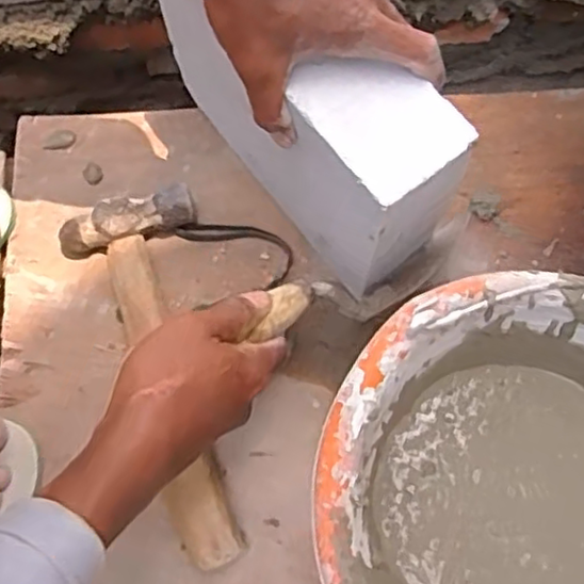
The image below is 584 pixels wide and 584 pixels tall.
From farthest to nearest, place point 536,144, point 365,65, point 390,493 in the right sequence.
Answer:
1. point 536,144
2. point 390,493
3. point 365,65

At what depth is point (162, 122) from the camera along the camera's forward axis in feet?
2.071

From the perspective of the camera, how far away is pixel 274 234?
1.952 feet

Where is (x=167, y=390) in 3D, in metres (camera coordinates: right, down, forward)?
(-0.066, 0.052, 0.382)

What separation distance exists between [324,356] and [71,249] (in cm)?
22.2

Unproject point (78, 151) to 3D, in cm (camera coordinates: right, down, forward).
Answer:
(-18.8, -12.4, 62.4)

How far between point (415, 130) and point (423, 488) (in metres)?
0.231

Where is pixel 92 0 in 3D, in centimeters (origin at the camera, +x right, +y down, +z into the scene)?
(-18.6, -27.1, 64.9)

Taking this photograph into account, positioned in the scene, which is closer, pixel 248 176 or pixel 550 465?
pixel 550 465

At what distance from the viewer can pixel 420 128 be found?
15.98 inches

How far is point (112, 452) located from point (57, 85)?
503mm

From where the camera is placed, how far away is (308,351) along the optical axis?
0.572 metres

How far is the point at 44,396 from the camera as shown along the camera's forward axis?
21.94 inches

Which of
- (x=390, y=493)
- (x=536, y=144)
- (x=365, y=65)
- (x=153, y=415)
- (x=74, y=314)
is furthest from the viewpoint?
(x=536, y=144)

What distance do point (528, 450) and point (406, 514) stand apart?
0.306 feet

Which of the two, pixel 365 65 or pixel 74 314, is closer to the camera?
pixel 365 65

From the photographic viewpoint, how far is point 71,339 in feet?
1.876

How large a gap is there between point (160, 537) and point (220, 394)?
18.5cm

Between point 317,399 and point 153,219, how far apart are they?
0.194 meters

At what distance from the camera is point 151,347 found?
395mm

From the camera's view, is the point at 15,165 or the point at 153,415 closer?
the point at 153,415

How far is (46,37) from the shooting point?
663mm

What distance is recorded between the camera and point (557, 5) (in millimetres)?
693
